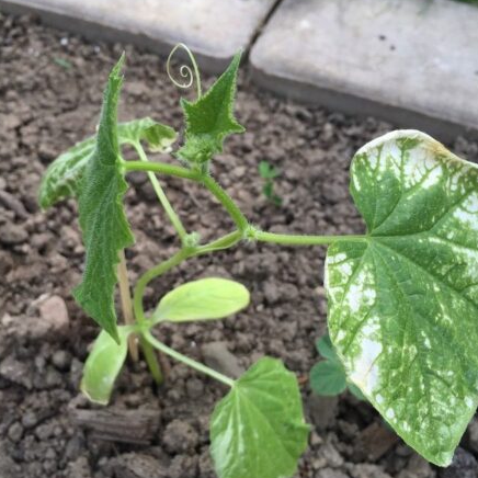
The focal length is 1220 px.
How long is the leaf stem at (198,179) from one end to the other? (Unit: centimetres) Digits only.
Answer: 4.1
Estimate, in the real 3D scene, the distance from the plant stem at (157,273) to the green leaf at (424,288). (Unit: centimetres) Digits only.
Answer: 9.5
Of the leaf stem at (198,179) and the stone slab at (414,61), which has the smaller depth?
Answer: leaf stem
